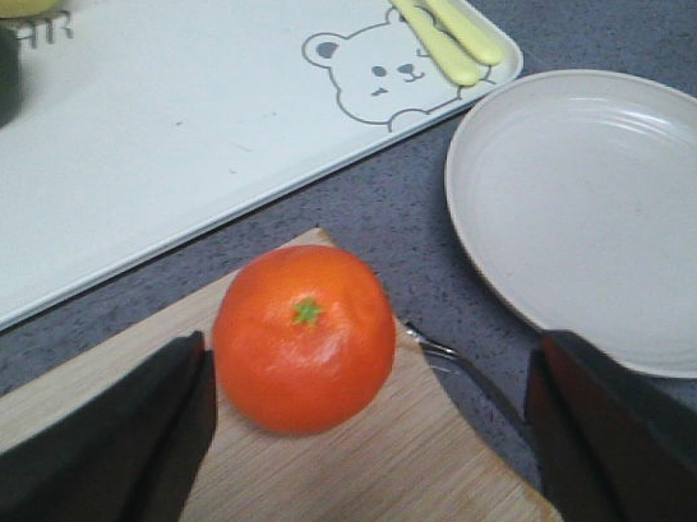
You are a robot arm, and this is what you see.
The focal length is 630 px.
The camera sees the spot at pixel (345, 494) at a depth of 0.25 metres.
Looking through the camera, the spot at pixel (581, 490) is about 0.10 metres away.
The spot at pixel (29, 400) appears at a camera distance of 0.25 metres.
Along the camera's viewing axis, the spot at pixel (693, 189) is 0.36 metres out.
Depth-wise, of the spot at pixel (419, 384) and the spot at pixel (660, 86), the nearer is the spot at pixel (419, 384).
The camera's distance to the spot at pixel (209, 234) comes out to 0.32 metres.
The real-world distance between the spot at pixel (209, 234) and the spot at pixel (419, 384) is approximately 0.13 metres.
